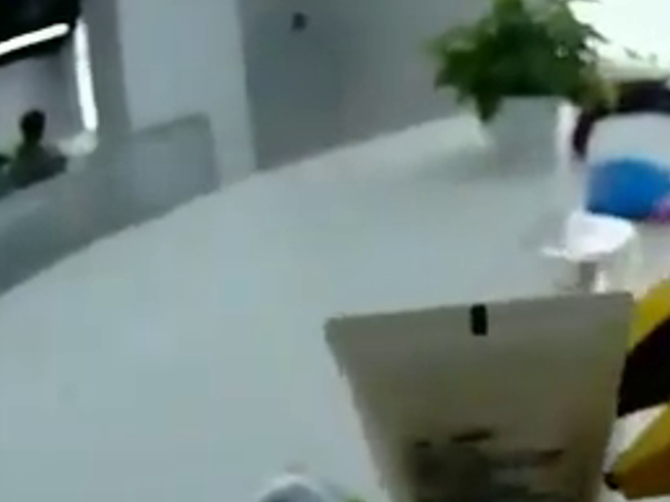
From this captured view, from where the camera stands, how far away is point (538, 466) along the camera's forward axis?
0.100m

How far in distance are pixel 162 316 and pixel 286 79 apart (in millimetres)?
2860

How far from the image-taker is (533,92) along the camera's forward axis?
2.988ft

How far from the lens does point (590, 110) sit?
0.974 m

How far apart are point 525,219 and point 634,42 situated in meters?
1.747

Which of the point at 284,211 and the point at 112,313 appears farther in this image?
the point at 284,211

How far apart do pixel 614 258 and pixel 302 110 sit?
322.0cm

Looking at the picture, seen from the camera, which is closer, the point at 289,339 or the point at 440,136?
the point at 289,339

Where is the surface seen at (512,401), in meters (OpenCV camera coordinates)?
(0.033, 0.028, 0.096)

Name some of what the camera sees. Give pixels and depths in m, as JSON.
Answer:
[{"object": "cream squeeze tube", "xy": [481, 417], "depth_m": 0.099}, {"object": "potted plant", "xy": [523, 55], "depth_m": 0.891}]

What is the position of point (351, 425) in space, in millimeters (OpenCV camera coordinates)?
(9, 119, 372)

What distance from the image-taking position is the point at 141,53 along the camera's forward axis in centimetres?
247.0

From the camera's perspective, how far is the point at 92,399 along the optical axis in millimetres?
489

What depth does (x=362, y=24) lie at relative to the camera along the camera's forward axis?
9.190 ft

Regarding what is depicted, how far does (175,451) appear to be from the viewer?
1.273ft

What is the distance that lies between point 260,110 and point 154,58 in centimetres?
106.4

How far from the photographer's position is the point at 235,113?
2912 mm

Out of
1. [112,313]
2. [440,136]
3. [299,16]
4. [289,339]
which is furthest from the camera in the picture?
[299,16]
